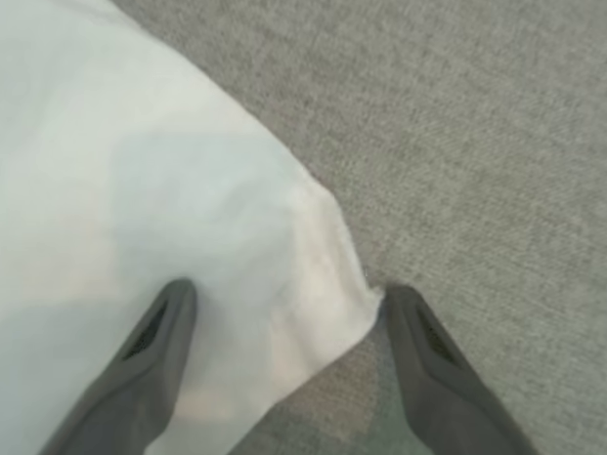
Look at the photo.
Prompt: Looking at this photo, what's the depth of the surface at (358, 142) (inches)? Just the number.
Response: 3.7

Prompt: Give the 3D distance separating the surface at (358, 142) and the surface at (426, 227). Report lengths in inches. Just the number.
Response: 0.8

Prompt: Quick one: depth of the surface at (426, 227) (inches)? Just the number.
Response: 3.8

Prompt: What is the distance between the camera and the surface at (124, 129) (inches)? Just the number.
Response: 3.6

Prompt: Please determine how far apart the surface at (124, 312) and the surface at (517, 71) are. Report lengths in inches. Just the number.
Response: 3.6

Prompt: If I drew a straight line from the surface at (264, 87) to the surface at (124, 129), how long would it be (inches)? Just the number.
Response: 1.1

Prompt: Depth of the surface at (517, 71) from the viewer (inches)? Just the number.
Response: 3.9

Prompt: What's the distance from my viewpoint to the surface at (264, 87) (inches)? Just the number.
Response: 3.6

